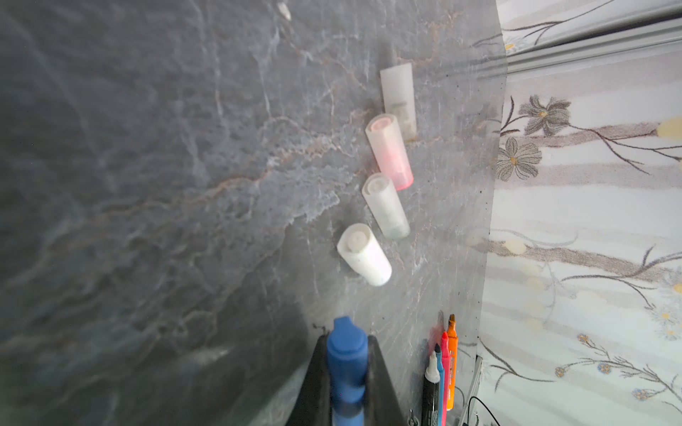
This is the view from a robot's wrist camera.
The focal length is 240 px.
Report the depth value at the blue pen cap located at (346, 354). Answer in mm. 71 mm
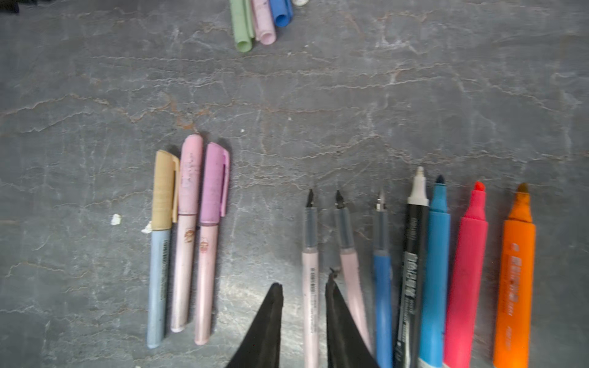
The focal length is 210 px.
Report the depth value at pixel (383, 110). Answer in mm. 167 mm
